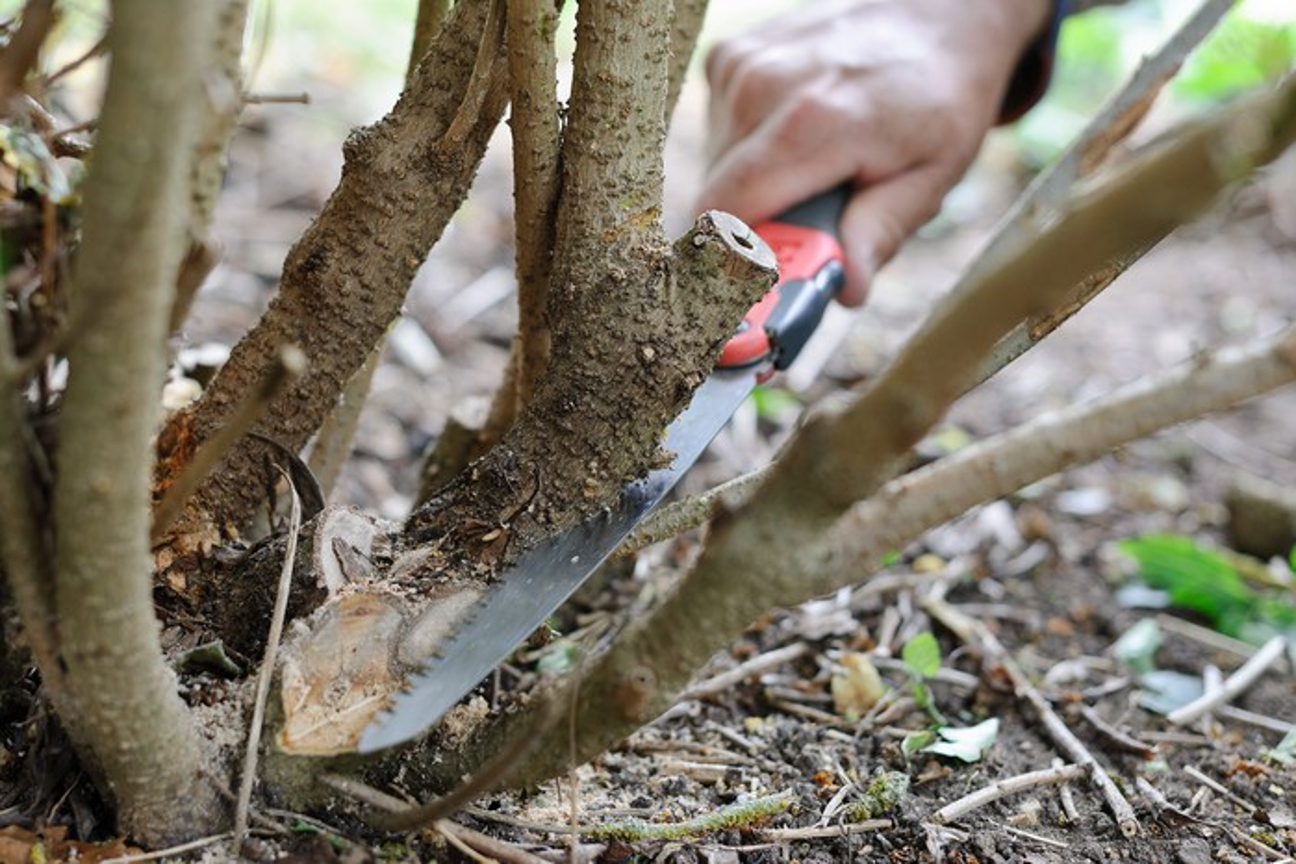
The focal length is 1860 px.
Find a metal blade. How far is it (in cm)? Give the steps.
Position in the image: (551, 573)
Edge pixels: (358, 751), (755, 369)
Apparent size = √((755 − 358)² + (751 − 369)²) = 551 px
Real size ≈ 16.3 cm
Depth = focal length × real size / apparent size = 1860 × 16.3 / 551 = 55.0 cm
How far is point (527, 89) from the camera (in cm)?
54.7
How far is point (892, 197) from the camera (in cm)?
78.6
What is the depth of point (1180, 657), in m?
0.800
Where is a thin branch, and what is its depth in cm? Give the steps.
Position in the image: (267, 672)
Edge pixels: (234, 846), (286, 475)
Apparent size = √((286 − 234)² + (846 − 475)²) = 375 px
Real size ≈ 10.6 cm
Depth = focal length × real size / apparent size = 1860 × 10.6 / 375 = 52.6 cm
